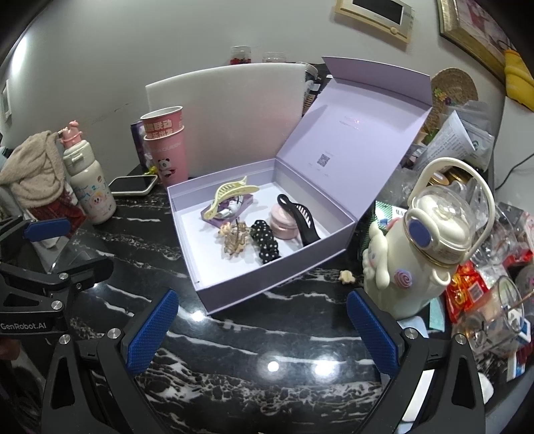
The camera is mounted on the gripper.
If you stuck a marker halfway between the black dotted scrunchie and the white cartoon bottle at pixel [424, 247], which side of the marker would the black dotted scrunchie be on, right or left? left
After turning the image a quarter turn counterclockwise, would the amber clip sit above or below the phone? above
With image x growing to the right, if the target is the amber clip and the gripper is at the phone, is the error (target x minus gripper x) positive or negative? positive
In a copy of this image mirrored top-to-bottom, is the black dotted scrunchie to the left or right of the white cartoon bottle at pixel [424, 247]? left
